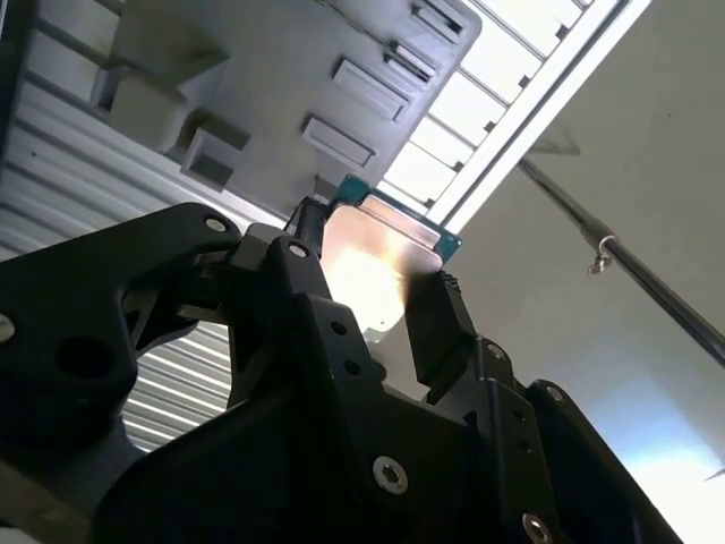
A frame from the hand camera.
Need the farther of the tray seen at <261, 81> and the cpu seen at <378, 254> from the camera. the tray
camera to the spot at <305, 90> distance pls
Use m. 0.335 m
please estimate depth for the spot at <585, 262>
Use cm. 143.2 cm
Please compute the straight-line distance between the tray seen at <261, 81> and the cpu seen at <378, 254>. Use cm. 24.3 cm
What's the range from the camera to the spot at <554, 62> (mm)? 336 mm
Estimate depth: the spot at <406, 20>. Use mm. 311 mm
